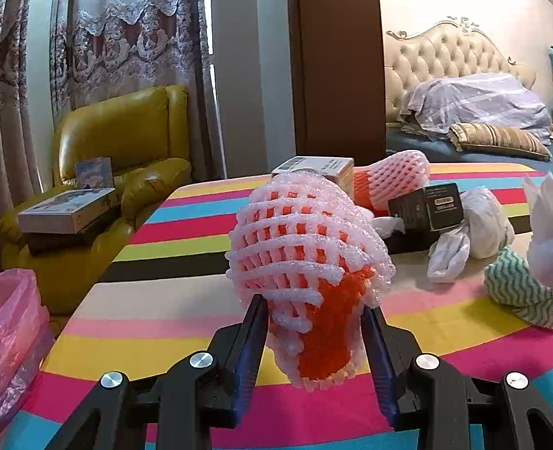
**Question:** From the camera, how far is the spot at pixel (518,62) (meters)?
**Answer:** 1.95

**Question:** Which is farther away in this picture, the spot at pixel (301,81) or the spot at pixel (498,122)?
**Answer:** spot at pixel (498,122)

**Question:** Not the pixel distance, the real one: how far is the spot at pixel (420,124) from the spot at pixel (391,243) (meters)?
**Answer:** 1.65

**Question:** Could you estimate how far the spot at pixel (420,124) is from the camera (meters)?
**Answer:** 1.62

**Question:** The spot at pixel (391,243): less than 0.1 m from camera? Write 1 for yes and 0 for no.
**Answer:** 0

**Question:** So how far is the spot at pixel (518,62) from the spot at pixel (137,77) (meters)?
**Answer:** 3.30

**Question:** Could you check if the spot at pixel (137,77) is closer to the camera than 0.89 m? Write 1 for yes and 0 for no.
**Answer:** 0

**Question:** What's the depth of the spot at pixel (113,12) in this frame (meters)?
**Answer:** 1.36

